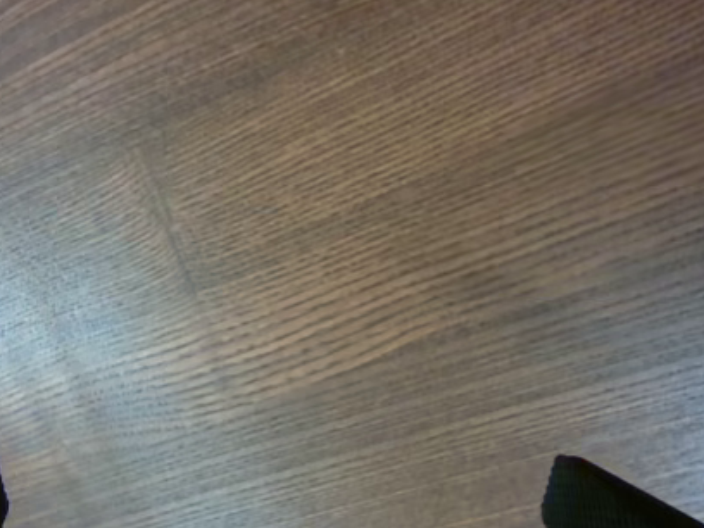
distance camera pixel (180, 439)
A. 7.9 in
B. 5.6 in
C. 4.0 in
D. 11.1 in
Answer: A. 7.9 in
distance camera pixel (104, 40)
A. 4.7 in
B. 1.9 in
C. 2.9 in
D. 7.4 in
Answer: D. 7.4 in
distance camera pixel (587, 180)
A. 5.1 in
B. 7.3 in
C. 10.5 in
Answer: B. 7.3 in
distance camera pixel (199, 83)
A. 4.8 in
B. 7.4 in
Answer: B. 7.4 in
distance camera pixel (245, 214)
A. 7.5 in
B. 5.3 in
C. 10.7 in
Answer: A. 7.5 in
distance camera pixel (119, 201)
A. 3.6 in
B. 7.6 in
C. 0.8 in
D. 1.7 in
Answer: B. 7.6 in
